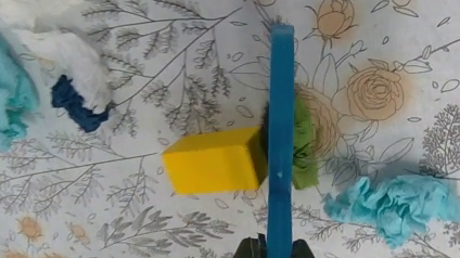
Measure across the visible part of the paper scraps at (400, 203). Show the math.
Real size ≈ 5.4 cm
Endpoints: (349, 223), (453, 184)
Size in pixels = √((453 - 349)² + (223 - 184)²) = 111 px
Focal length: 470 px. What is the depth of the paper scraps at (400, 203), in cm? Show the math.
Distance = focal length · real size / size in pixels = 470 · 5.4 / 111 = 22.9 cm
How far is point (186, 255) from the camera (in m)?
0.31
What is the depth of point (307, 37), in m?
0.21
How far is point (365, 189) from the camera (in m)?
0.23
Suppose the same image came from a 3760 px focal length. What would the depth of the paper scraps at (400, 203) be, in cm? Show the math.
Distance = focal length · real size / size in pixels = 3760 · 5.4 / 111 = 182.9 cm
